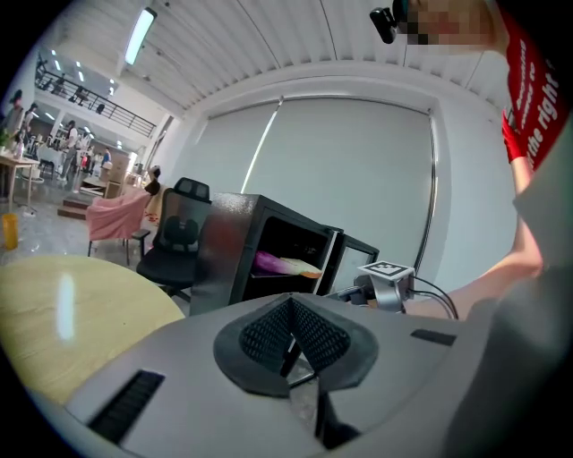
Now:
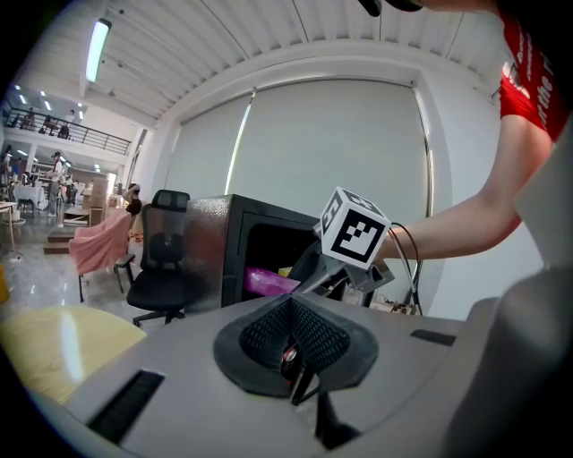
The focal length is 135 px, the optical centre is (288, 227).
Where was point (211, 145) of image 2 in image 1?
[235, 143]
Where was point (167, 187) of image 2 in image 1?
[188, 175]
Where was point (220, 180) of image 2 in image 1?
[239, 176]
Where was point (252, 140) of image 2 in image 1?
[273, 145]
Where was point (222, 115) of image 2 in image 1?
[248, 117]
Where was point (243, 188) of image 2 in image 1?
[260, 185]
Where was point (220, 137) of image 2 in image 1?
[244, 137]
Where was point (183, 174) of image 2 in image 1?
[204, 166]
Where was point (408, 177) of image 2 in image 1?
[412, 199]
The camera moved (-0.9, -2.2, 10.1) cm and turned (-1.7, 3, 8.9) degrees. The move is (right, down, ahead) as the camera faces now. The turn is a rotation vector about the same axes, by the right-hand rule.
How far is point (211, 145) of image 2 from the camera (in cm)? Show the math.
Same point in image 1: (235, 143)
Lens distortion: too large to triangulate
Estimated depth ≈ 142.8 cm
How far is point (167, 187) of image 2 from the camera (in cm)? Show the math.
Same point in image 1: (188, 175)
Lens distortion: too large to triangulate
Estimated depth ≈ 180.0 cm
